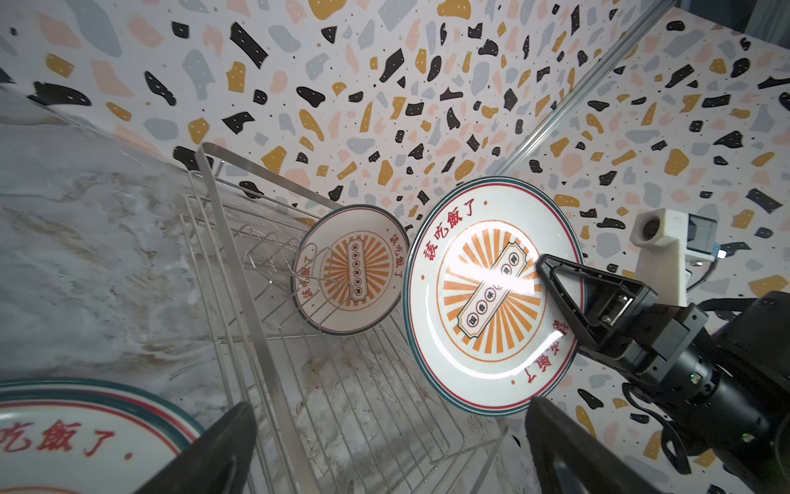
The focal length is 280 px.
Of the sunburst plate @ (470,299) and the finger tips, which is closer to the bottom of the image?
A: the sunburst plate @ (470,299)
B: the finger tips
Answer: B: the finger tips
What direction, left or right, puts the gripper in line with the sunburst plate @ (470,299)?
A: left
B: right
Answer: B: right
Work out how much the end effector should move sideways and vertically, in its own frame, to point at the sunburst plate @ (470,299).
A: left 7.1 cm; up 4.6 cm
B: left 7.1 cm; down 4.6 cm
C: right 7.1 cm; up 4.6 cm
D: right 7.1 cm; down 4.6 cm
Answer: D: right 7.1 cm; down 4.6 cm
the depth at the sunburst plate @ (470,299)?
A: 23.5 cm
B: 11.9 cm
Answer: A: 23.5 cm
